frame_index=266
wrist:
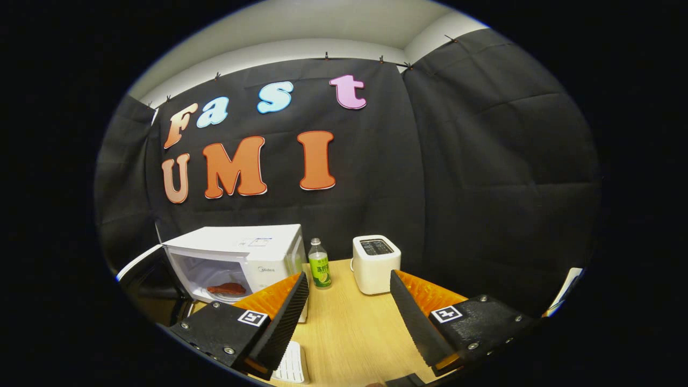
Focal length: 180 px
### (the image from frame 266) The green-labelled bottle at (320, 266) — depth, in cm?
48.1cm

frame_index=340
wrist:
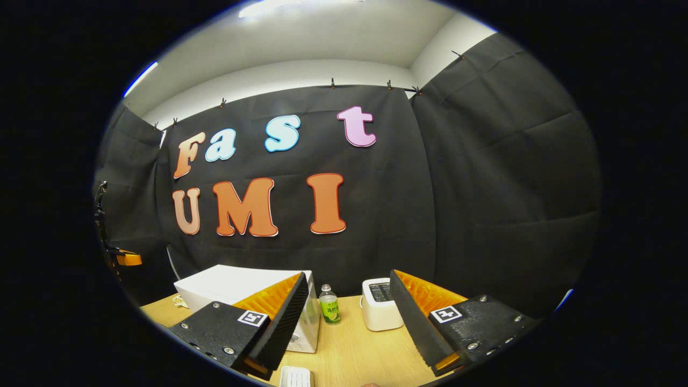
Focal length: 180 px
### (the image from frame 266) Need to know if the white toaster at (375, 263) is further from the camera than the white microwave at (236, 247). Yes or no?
yes

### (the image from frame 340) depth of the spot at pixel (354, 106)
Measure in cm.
84.0cm

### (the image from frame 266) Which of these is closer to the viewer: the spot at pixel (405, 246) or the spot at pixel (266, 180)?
the spot at pixel (266, 180)

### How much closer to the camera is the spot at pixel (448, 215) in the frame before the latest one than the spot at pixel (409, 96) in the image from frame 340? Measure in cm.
23.2cm

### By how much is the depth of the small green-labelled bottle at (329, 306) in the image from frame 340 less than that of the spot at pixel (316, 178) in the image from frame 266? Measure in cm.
31.1cm

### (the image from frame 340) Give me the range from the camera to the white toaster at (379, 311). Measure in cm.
38.6cm

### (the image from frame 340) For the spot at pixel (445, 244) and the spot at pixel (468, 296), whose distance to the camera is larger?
the spot at pixel (445, 244)

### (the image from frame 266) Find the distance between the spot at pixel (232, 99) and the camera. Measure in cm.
64.2cm

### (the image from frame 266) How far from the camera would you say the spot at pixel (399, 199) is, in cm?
82.5cm

